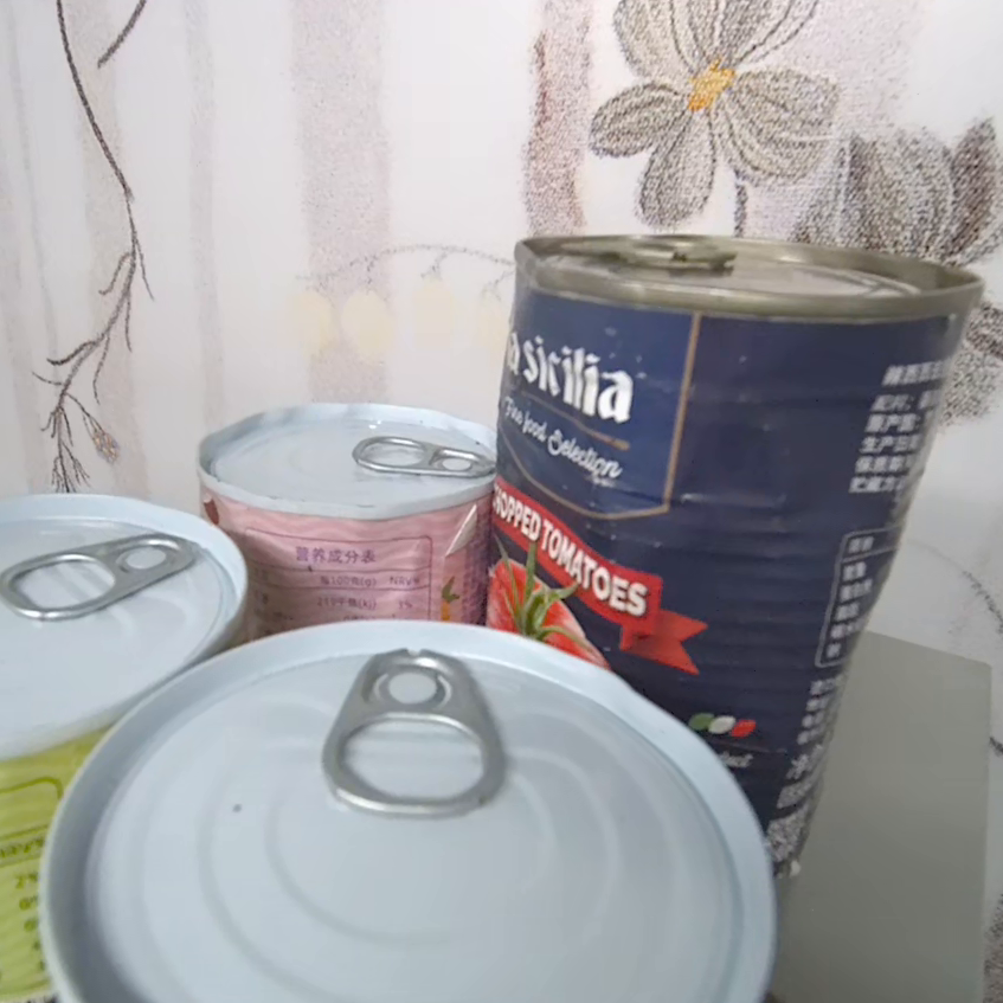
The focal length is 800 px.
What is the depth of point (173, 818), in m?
0.087
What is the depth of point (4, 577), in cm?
13.2
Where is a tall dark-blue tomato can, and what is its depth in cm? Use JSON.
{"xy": [715, 482], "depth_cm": 11.9}
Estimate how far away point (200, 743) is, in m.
0.098
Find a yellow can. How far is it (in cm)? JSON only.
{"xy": [409, 913], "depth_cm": 7.8}
